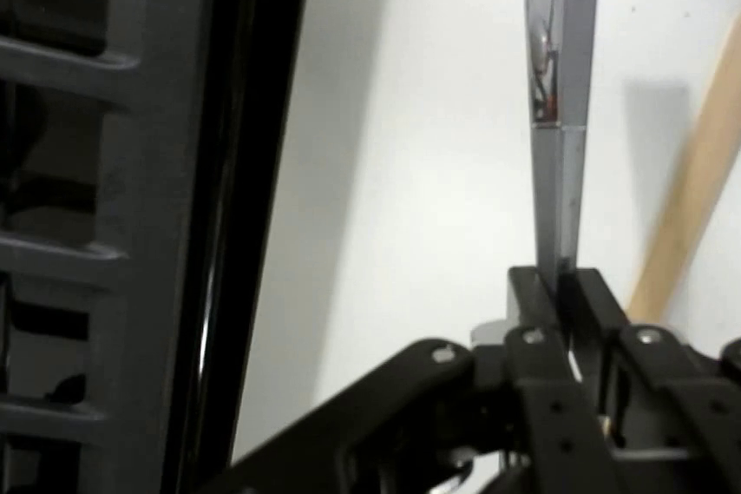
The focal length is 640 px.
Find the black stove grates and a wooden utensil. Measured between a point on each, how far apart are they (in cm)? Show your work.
Black stove grates: pixel (3, 251), depth ~ 16.7 cm
Wooden utensil: pixel (706, 154), depth ~ 20.9 cm
Difference across the image ~ 20.4 cm
Depth difference = 20.9 - 16.7 = 4.2 cm
Straight-line distance = sqrt(difference across the image**2 + depth difference**2) = sqrt(20.4**2 + 4.2**2) = 20.8 cm
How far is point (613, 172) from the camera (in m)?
0.210
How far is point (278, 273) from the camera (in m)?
0.216
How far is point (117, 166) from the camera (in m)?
0.164
